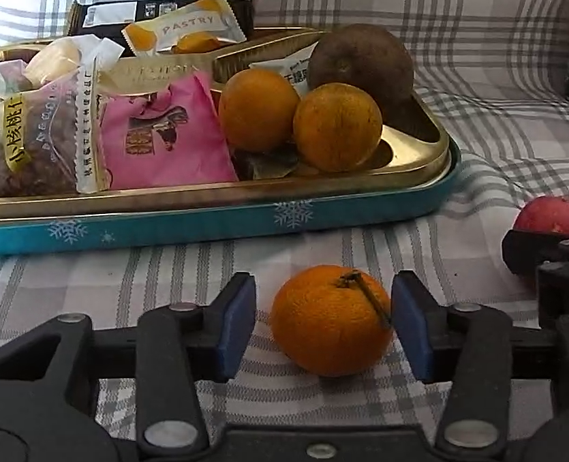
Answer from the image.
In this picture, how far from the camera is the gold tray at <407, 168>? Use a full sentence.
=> Seen from the camera, the gold tray at <407, 168> lies at a depth of 0.224 metres.
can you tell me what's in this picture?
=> a robot gripper is around an orange citrus fruit on a checked cloth, with a tray of wrapped snacks and more fruit behind it.
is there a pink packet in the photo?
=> yes, there's a pink packet in the photo.
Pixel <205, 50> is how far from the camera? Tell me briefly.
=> The z-distance from the camera to pixel <205, 50> is 0.317 metres.
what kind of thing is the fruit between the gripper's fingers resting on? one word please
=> cloth
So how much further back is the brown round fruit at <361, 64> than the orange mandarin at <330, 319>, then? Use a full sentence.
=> The distance from the camera to the brown round fruit at <361, 64> exceeds that to the orange mandarin at <330, 319> by 0.088 metres.
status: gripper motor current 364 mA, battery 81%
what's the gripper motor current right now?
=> the gripper motor current is 364 mA.
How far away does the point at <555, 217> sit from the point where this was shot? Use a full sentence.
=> From where the picture was taken, the point at <555, 217> is about 0.186 metres away.
